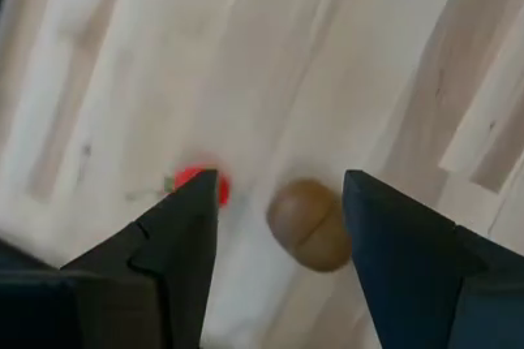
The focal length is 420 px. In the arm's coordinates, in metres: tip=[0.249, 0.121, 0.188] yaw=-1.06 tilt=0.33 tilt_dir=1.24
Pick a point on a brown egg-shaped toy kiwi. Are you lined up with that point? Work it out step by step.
Brown egg-shaped toy kiwi: pixel (304, 216)
Spot straight below the gripper: (327, 116)
Offset right in the image ≈ -0.012 m
Offset up in the image ≈ -0.063 m
Image right, in the arm's axes = (cos(yaw), sin(yaw)) = (cos(-1.06), sin(-1.06)) = (0.489, -0.872)
Image up, in the arm's axes = (-sin(yaw), cos(yaw)) = (0.872, 0.489)
Move = offset right · image right + offset up · image up = -0.012 · (0.489, -0.872) + (-0.063) · (0.872, 0.489) = (-0.061, -0.020) m
Goal = tip + move = (0.249, 0.121) + (-0.061, -0.020) = (0.188, 0.101) m
Length of the move = √((-0.061)² + (-0.020)²) = 0.064 m
Lined up (within 0.02 m)? 0.064 ≥ 0.02, so no
